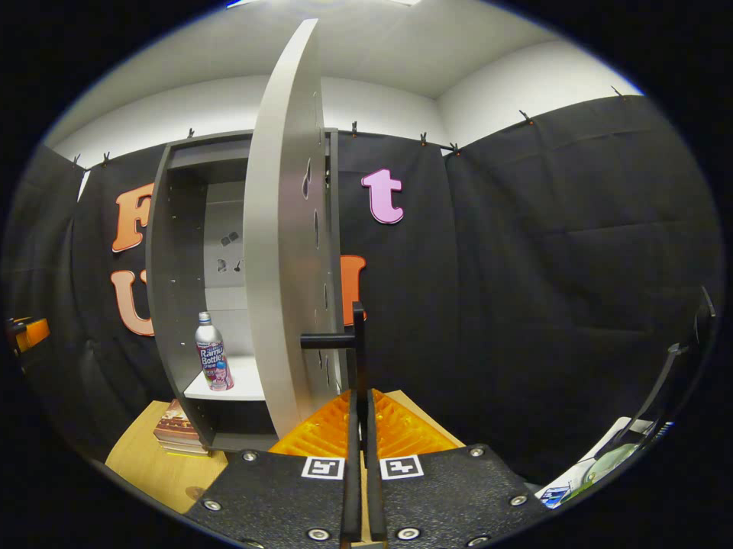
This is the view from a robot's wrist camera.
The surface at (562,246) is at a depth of 22.4 cm.
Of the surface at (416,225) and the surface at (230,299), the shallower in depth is the surface at (230,299).
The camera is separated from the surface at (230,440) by 14.3 cm.
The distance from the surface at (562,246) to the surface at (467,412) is 34.4 cm.
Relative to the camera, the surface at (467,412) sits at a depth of 34.4 cm.
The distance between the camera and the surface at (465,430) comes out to 33.9 cm.
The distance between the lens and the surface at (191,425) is 15.1 cm.
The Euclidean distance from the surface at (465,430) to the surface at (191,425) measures 43.8 cm.
